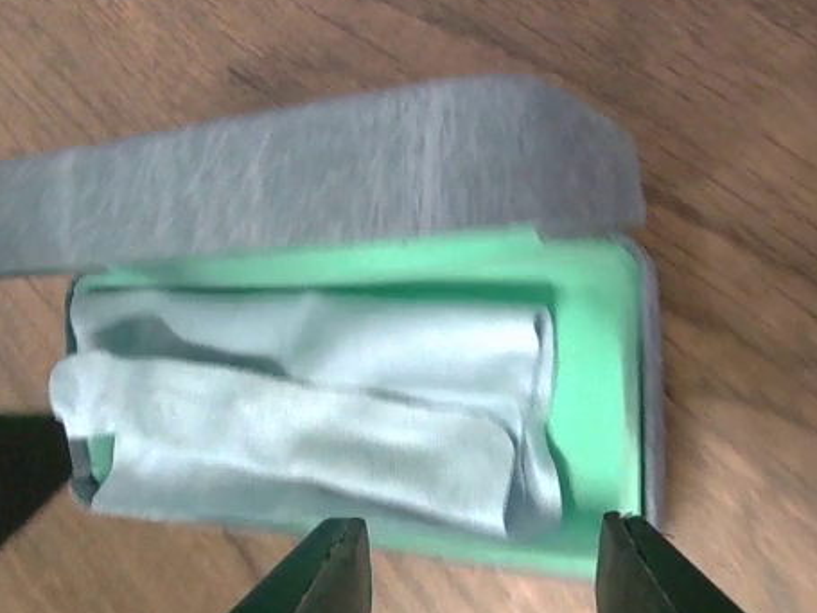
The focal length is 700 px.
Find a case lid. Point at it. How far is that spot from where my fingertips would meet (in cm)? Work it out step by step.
Where the fingertips would meet: pixel (482, 557), depth ≈ 9.5 cm
Case lid: pixel (483, 151), depth ≈ 7.3 cm
Forward = object depth − fingertip depth = 7.3 − 9.5 = -2.2 cm
Right of the fingertips ≈ 0.0 cm
Down from the fingertips ≈ -5.0 cm
Straight-line distance = √(forward² + right² + down²) = √((-2.2)² + 0.0² + (-5.0)²) = 5.5 cm
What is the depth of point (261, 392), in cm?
17.6
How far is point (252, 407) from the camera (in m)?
0.177
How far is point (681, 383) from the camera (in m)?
0.143
